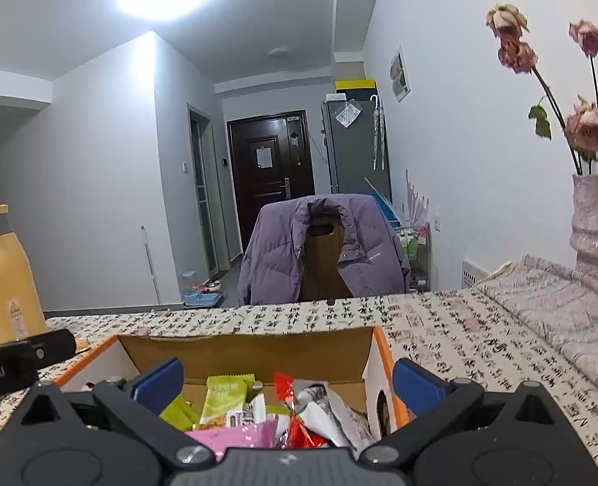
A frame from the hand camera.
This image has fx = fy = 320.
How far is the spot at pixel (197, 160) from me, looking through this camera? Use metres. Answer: Depth: 3.606 metres.
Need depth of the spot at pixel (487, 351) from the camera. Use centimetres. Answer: Somewhere near 35.3 centimetres.
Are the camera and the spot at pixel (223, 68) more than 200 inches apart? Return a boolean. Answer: False
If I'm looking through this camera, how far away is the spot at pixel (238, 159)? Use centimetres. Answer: The camera is 468.6 centimetres from the spot at pixel (238, 159).
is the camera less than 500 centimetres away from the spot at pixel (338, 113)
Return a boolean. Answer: True
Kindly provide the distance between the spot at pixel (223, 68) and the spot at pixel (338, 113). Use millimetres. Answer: ~1958 millimetres
